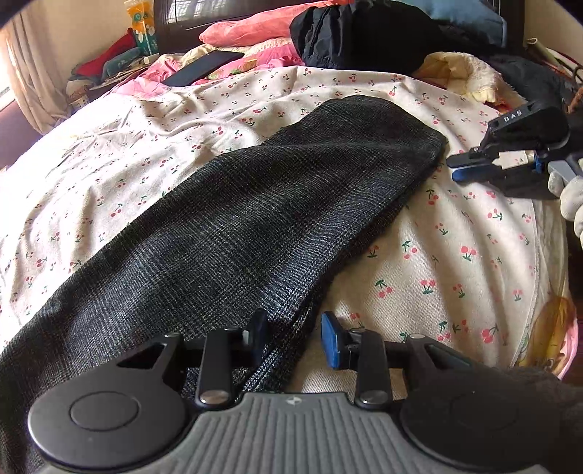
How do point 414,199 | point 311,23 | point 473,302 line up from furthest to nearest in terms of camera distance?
point 311,23 → point 414,199 → point 473,302

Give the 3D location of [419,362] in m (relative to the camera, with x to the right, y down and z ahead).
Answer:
(0.040, 0.035, 0.075)

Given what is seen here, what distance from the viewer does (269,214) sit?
202 mm

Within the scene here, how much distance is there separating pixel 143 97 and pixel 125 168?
0.433m

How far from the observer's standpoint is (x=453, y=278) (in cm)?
18.6

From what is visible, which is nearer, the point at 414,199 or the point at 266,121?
the point at 414,199

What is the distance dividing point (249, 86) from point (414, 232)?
417 mm

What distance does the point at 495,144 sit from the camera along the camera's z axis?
19.1cm

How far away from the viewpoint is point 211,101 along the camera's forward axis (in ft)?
1.390

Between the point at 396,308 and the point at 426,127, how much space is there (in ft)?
0.818

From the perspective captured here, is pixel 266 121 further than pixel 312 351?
Yes

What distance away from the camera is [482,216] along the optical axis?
0.721 ft

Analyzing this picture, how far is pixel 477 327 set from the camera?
0.541ft

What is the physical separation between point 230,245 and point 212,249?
13mm

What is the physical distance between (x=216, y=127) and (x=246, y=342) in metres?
0.284

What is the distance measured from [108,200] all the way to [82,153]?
26.6 centimetres

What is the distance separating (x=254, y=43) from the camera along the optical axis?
576mm

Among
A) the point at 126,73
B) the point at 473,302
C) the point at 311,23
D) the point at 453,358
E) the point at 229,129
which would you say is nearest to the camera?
the point at 453,358

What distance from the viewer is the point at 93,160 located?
1.180 ft

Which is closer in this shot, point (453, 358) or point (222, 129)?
point (453, 358)

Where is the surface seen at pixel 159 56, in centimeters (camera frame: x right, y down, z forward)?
(-71.0, -104.2, 102.8)

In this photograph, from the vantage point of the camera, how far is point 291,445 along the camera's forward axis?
0.046 metres

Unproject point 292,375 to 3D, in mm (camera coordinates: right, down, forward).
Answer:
(0, 66, 137)
